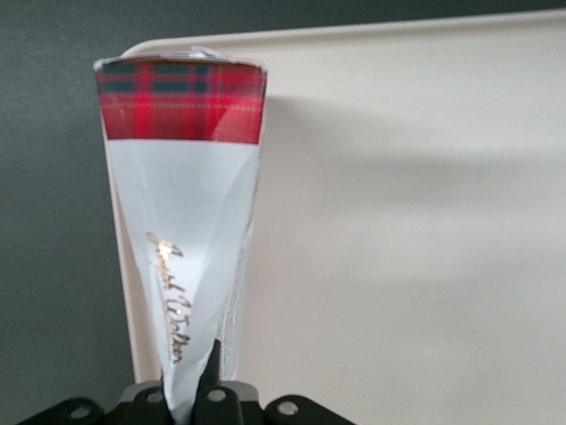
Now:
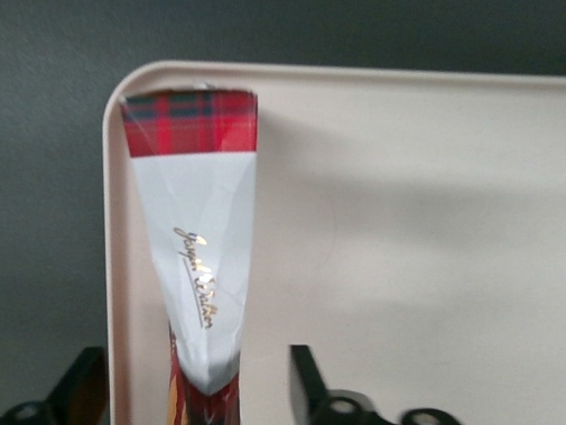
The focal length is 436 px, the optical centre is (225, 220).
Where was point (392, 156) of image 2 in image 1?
[374, 108]
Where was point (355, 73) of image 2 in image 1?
[329, 32]
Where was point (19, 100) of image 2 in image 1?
[25, 92]
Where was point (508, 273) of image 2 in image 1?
[498, 210]
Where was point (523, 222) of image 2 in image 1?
[508, 160]
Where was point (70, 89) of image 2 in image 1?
[68, 77]
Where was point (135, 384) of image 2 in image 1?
[154, 344]
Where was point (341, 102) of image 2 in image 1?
[319, 62]
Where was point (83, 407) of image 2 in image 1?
on the gripper
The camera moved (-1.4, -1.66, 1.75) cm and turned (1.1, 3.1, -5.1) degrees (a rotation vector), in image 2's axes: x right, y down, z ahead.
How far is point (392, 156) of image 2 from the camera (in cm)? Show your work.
Same point in image 1: (374, 108)
Lens distortion: small
Without the rotation = (374, 108) rotated by (-1.1, -3.1, 5.1) degrees = (356, 131)
Shift in x = 356 - 392 = -36 px
Pixels from centre = 356 - 225 = 131 px
Depth = (focal length * move right - pixels from centre * move ahead) / shift = (436 * (-1.4) - 131 * 1.75) / (-36) = (-610.4 - 229.25) / (-36) = -839.65 / (-36) = 23.3 cm
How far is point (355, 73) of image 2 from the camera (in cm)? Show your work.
Same point in image 1: (329, 32)
Lens distortion: small
Without the rotation = (329, 32) rotated by (-1.1, -3.1, 5.1) degrees = (319, 53)
Shift in x = 319 - 355 = -36 px
Pixels from centre = 319 - 225 = 94 px
Depth = (focal length * move right - pixels from centre * move ahead) / shift = (436 * (-1.4) - 94 * 1.75) / (-36) = (-610.4 - 164.5) / (-36) = -774.9 / (-36) = 21.5 cm
